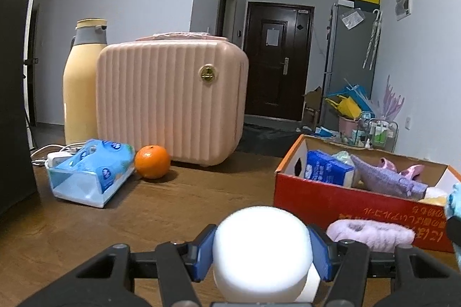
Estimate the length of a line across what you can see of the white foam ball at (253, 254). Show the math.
Actual span ≈ 4.7 cm
Opposite edges: (213, 255), (313, 253)
Span in the image = √((313 − 213)² + (255 − 253)²) = 100 px
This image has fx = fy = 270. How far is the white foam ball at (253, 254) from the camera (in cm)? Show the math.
Depth = focal length × actual span / span in the image = 270 × 4.7 / 100 = 12.7 cm
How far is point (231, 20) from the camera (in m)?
3.71
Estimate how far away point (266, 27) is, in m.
4.36
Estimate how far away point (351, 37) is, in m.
2.65
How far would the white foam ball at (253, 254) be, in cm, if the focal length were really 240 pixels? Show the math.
Depth = focal length × actual span / span in the image = 240 × 4.7 / 100 = 11.3 cm
